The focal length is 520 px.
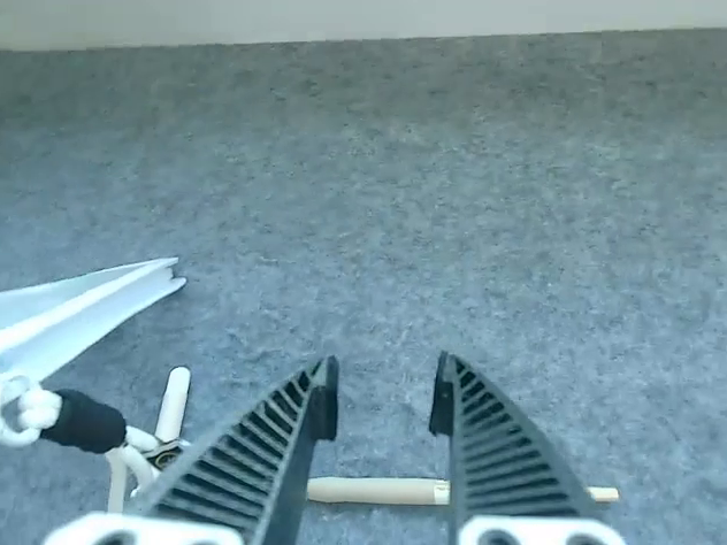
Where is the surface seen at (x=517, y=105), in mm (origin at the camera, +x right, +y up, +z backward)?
(111, 121, -373)

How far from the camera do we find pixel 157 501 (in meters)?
0.08

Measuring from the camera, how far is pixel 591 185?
0.32 metres

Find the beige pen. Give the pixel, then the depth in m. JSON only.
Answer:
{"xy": [375, 490], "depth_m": 0.240}

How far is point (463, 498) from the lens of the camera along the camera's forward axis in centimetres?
8.4

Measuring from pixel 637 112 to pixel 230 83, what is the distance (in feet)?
1.07

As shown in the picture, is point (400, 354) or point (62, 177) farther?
point (62, 177)

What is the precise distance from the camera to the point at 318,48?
46.4 centimetres

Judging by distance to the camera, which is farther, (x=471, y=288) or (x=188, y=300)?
(x=188, y=300)

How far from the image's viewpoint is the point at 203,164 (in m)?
0.41

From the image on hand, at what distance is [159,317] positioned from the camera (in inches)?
13.09

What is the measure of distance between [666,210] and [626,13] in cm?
18.3

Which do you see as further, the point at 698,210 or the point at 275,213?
the point at 275,213

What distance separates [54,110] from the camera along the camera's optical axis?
0.49 metres

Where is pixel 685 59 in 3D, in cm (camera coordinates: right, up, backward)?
(23.0, 15.3, -36.6)

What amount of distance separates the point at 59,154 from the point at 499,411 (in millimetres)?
472

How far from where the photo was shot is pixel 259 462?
0.10m
